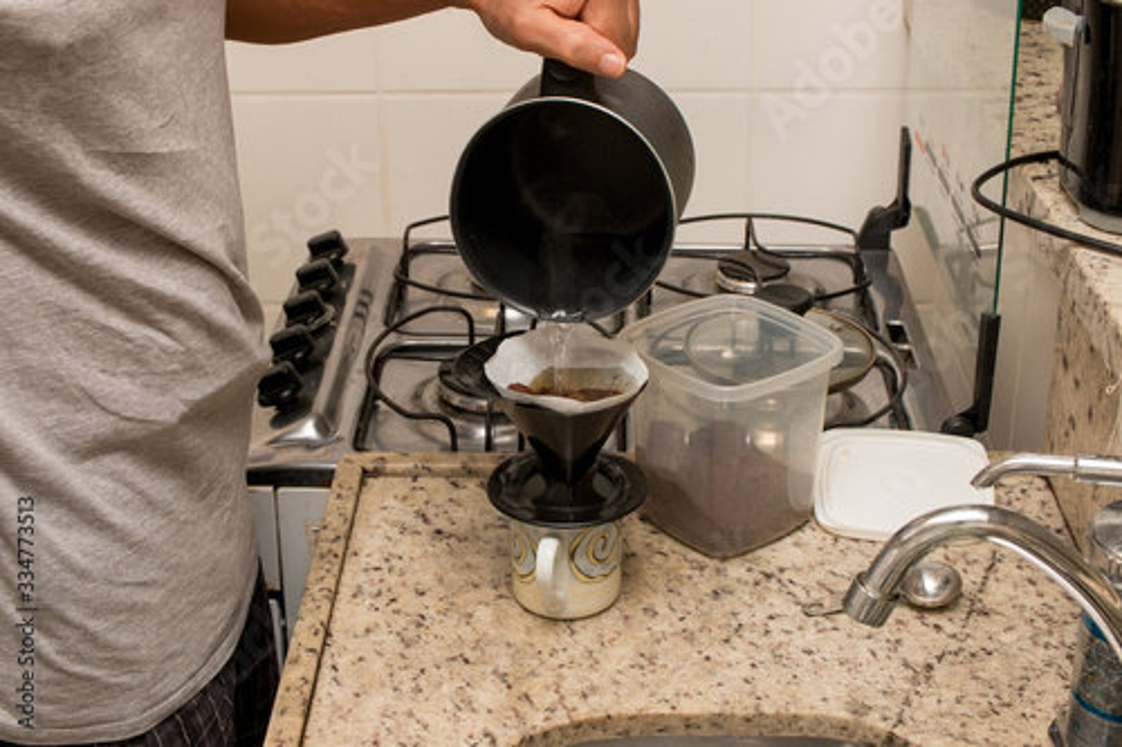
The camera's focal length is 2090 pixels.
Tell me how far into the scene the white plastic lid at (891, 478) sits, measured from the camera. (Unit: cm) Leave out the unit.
158.1
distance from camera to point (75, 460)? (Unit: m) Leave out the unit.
1.418
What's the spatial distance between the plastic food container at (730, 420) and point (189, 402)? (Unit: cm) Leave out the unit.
37.8
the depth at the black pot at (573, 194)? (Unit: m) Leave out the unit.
1.465
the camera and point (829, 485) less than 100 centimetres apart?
no
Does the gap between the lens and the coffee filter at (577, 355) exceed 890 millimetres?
yes
